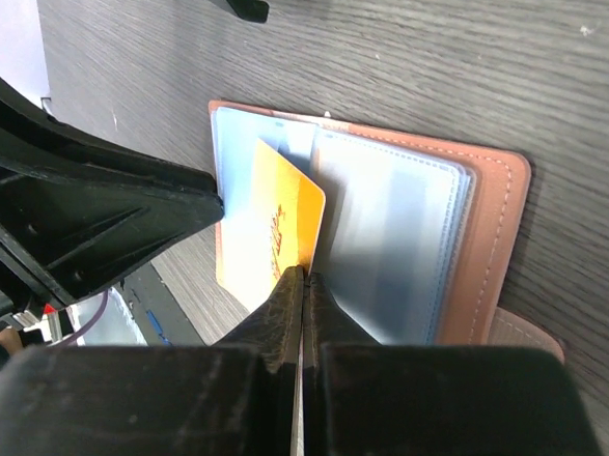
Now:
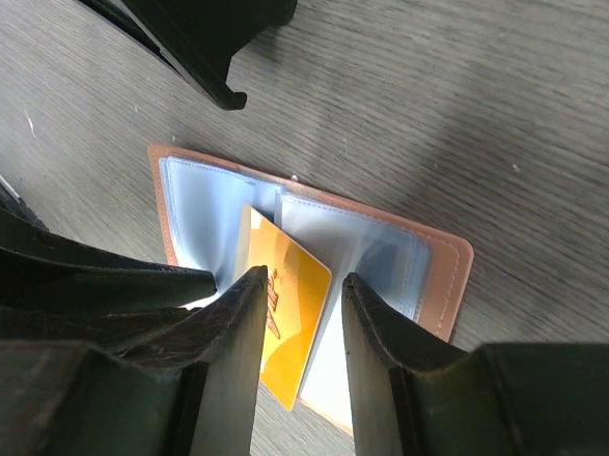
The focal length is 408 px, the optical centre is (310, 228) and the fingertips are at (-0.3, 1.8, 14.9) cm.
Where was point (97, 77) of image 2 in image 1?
[162, 57]
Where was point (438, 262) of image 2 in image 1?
[485, 190]
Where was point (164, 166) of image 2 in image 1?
[214, 120]
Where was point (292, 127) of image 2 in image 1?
[324, 57]
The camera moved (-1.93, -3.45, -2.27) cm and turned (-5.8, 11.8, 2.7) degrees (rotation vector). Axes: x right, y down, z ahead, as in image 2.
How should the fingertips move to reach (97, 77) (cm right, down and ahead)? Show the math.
In image 1: (162, 57)
Lens distortion: small
With the camera's turn undone = (162, 57) rotated by (5.8, -11.8, -2.7) degrees = (35, -6)
Shift in y = -6 - 77 = -83 px
Pixels from centre = -6 - 228 = -234 px
Depth = (focal length * move down - pixels from centre * move ahead) / shift = (408 * (-3.45) - (-234) * (-2.27)) / (-83) = (-1407.6 - 531.18) / (-83) = -1938.78 / (-83) = 23.4 cm
Right of the camera ≈ -12.4 cm
Down from the camera ≈ -8.8 cm
From the fingertips = (right, down, depth) - fingertips = (-12.4, -8.8, 23.4) - (-0.3, 1.8, 14.9) = (-12.1, -10.6, 8.5) cm
Would the fingertips close on that exact spot? no
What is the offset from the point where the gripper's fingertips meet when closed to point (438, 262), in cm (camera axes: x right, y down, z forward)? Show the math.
In image 1: (485, 190)
Lens distortion: small
With the camera's turn undone = (485, 190) rotated by (5.8, -11.8, -2.7) degrees = (391, 145)
Shift in y = 145 - 262 = -117 px
Pixels from centre = 145 - 228 = -83 px
Depth = (focal length * move down - pixels from centre * move ahead) / shift = (408 * (-3.45) - (-83) * (-2.27)) / (-117) = (-1407.6 - 188.41) / (-117) = -1596.01 / (-117) = 13.6 cm
Right of the camera = (x - centre x) * depth / focal length = (438 - 310) * 13.6 / 408 = 4.3 cm
Down from the camera = (y - centre y) * depth / focal length = (262 - 228) * 13.6 / 408 = 1.1 cm
From the fingertips = (right, down, depth) - fingertips = (4.3, 1.1, 13.6) - (-0.3, 1.8, 14.9) = (4.6, -0.7, -1.3) cm
Would the fingertips close on that exact spot? maybe
